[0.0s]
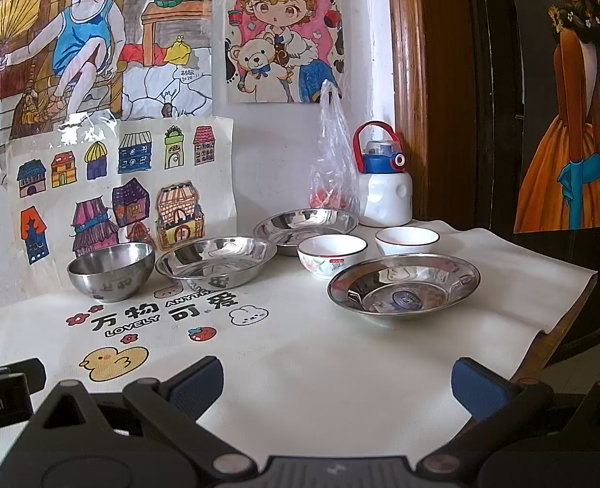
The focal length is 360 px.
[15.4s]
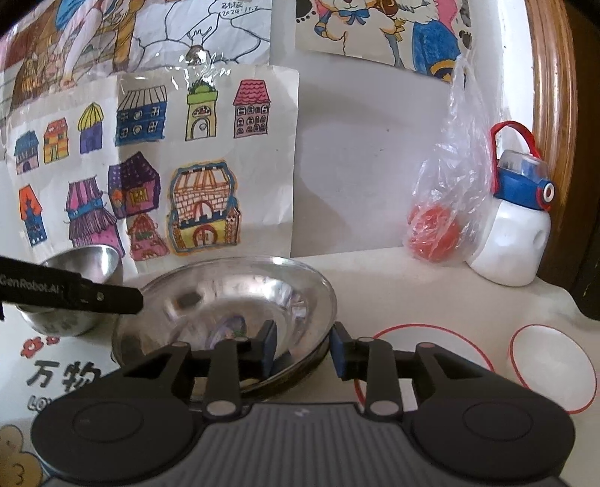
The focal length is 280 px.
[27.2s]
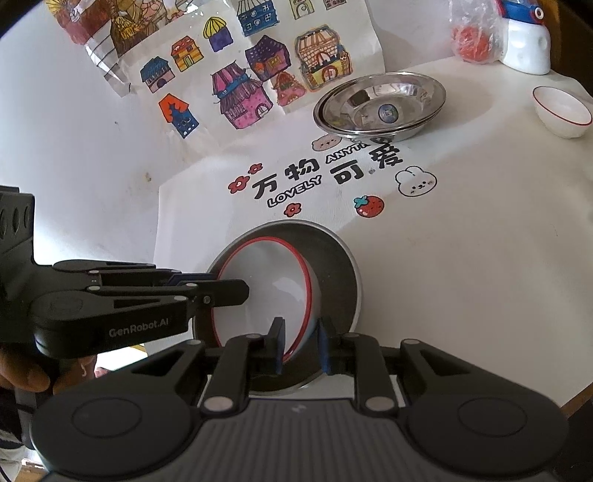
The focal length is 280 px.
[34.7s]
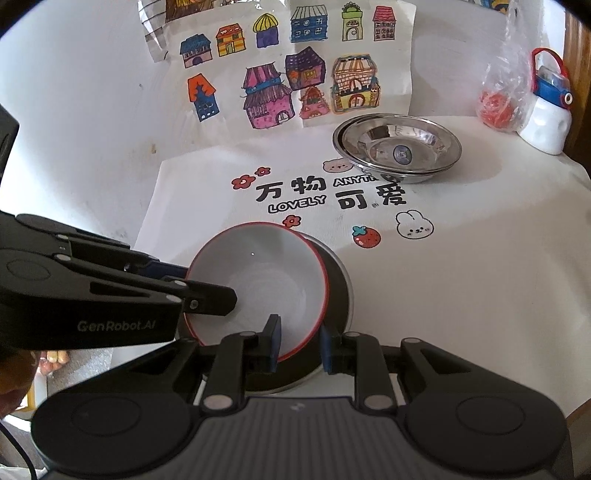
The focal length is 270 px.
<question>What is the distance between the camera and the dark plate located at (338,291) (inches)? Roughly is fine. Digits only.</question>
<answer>6</answer>
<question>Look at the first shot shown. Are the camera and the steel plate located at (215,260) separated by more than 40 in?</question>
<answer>no</answer>
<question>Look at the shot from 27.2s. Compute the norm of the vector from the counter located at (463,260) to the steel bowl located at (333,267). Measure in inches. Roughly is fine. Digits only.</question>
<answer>4</answer>
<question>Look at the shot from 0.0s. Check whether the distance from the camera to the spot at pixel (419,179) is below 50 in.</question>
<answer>yes</answer>
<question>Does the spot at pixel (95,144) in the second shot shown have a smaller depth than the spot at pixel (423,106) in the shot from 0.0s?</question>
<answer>yes</answer>
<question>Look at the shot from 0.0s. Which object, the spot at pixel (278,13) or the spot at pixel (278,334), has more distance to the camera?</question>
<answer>spot at pixel (278,13)</answer>
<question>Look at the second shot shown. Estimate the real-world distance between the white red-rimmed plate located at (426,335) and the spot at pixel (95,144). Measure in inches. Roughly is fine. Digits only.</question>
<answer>14</answer>
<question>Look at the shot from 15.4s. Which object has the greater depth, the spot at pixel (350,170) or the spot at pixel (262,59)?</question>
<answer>spot at pixel (350,170)</answer>
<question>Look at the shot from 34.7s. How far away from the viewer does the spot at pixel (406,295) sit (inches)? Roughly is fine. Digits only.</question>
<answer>9</answer>
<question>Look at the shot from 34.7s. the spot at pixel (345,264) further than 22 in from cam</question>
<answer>no</answer>
